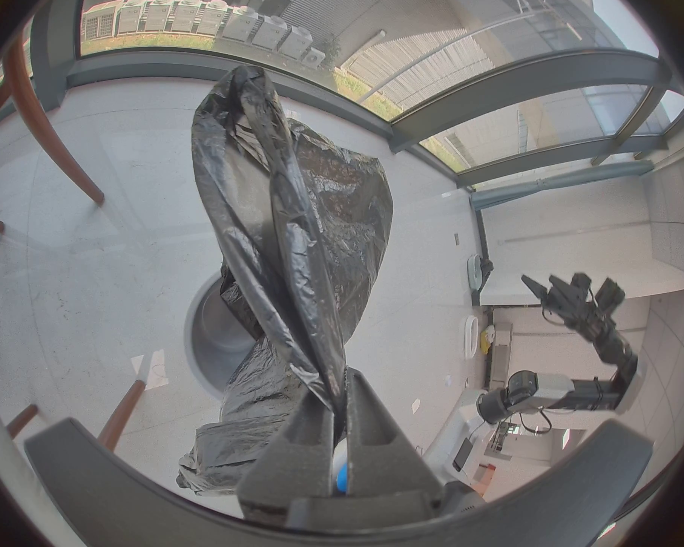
Say the depth of the spot at pixel (497, 362). (Unit: feet)
8.7 ft or so.
Who is nearer to the camera, the spot at pixel (432, 404) or the spot at pixel (327, 100)?
It looks like the spot at pixel (327, 100) is nearer.
how far the spot at pixel (173, 232) from the spot at pixel (427, 199)
(Unit: feet)
Best guess: 4.6 ft.
For the spot at pixel (427, 199) and the spot at pixel (173, 232), whose distance to the camera is larger?
The spot at pixel (427, 199) is further away.
What's the depth to the spot at pixel (491, 348) in feet?
Roughly 8.8 ft from the viewpoint.
